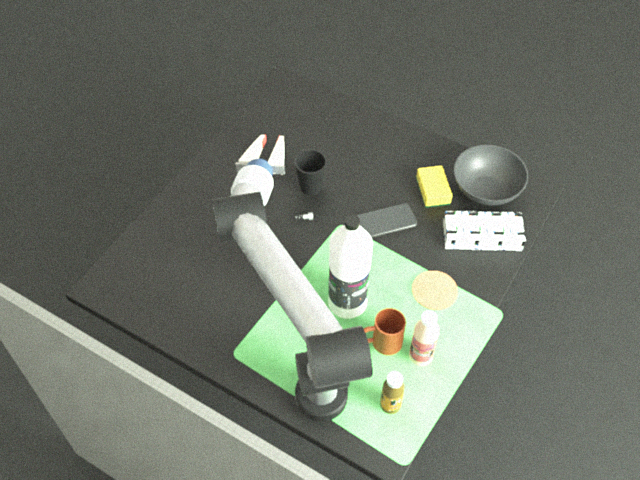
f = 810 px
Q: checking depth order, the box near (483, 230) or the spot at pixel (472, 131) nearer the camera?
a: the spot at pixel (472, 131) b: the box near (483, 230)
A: b
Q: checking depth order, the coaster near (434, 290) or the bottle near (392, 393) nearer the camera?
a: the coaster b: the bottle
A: b
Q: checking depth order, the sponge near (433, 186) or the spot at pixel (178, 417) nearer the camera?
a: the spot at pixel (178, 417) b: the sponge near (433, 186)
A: a
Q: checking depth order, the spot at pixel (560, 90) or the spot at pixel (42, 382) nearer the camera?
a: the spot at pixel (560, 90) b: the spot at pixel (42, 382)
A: b
